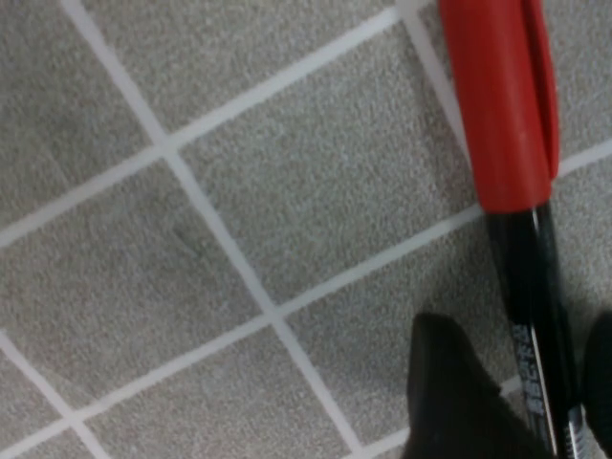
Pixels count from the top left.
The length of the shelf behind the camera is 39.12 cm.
Prompt: Tell which is farther away: the spot at (x=230, y=432) or the spot at (x=453, y=76).
Response: the spot at (x=230, y=432)

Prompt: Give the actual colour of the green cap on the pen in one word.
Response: Red

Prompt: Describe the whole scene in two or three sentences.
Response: A grey, speckled surface crossed by a grid of white lines fills the background. A pen with a red cap and a dark, shiny body lies along the right side. Blurry black gripper fingers reach in at the bottom right, on either side of the pen.

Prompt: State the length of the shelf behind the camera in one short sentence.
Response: The shelf is 39.12 cm long.

Prompt: Could you work out the distance between the spot at (x=508, y=357) and the spot at (x=453, y=76)?
Response: about 5.8cm

Prompt: Check the photo: how much farther is the spot at (x=508, y=357) than the pen located at (x=521, y=191)?
Response: about 2.1cm

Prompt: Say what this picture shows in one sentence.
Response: A pen with a red cap and a dark body lies on a grey surface marked with white lines, with black gripper fingers near it.

Prompt: What is the true 3D distance from the spot at (x=546, y=86) to the pen located at (x=521, y=191)?
Response: about 1.8cm

